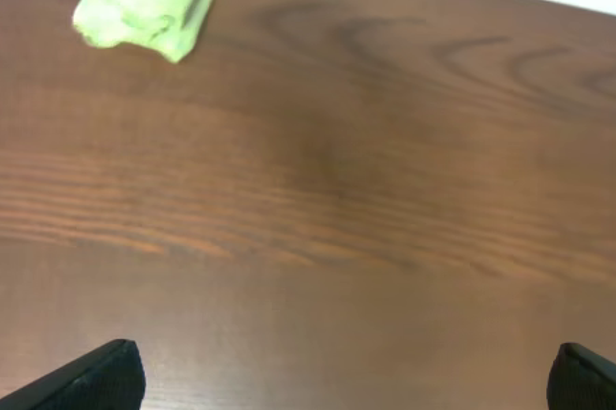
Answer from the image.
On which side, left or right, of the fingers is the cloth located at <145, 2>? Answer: Left, I think.
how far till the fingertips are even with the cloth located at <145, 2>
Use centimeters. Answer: Around 36.9 centimeters forward.
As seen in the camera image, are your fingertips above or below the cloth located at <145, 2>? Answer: In the camera image, the fingertips are below the cloth located at <145, 2>.
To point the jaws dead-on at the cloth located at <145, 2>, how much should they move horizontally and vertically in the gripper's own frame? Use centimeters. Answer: It's 17.8 centimeters left and 6.4 centimeters up in the gripper's frame.
